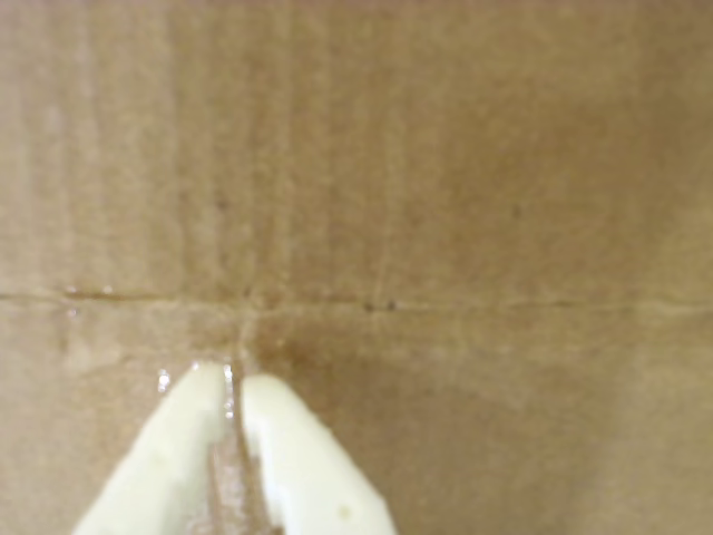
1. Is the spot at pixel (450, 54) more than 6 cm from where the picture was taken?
yes
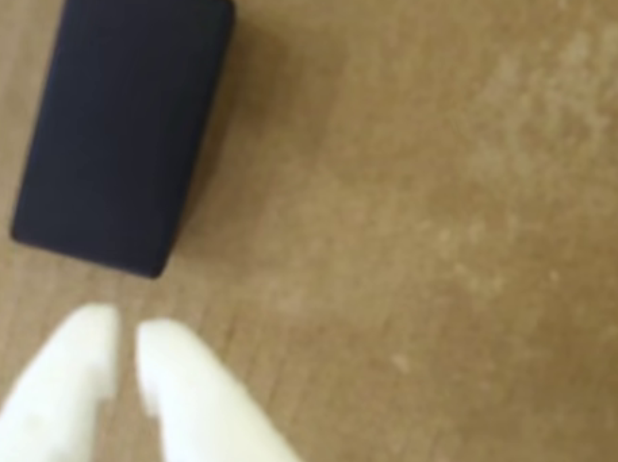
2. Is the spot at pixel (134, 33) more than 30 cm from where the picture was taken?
no
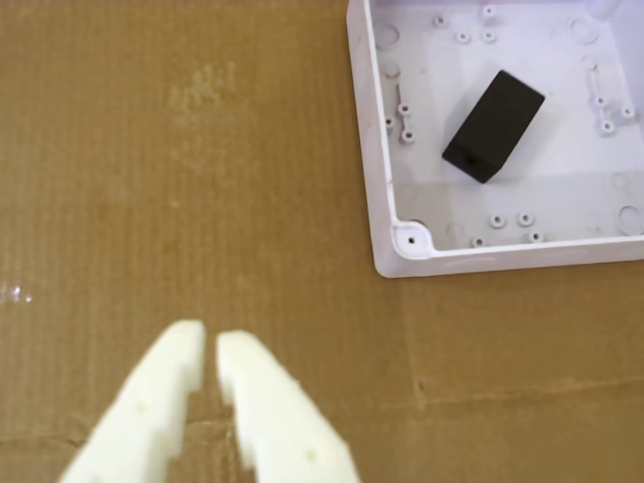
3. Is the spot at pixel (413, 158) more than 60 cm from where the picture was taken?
no
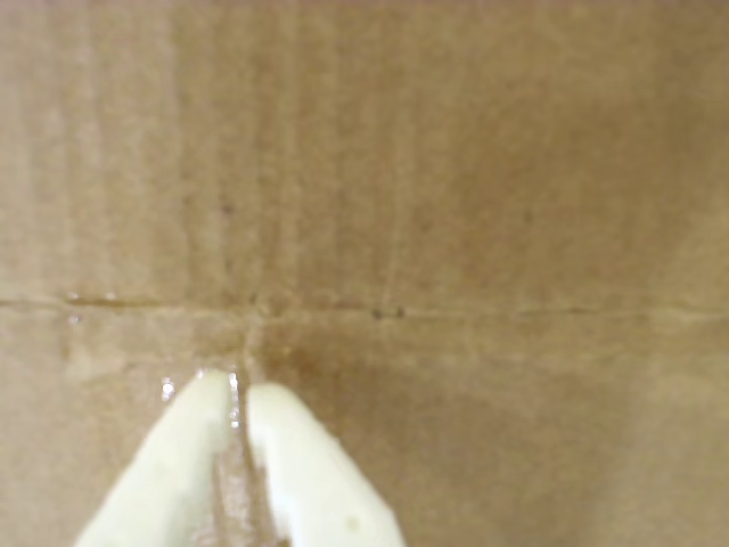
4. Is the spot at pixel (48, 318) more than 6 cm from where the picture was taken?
yes
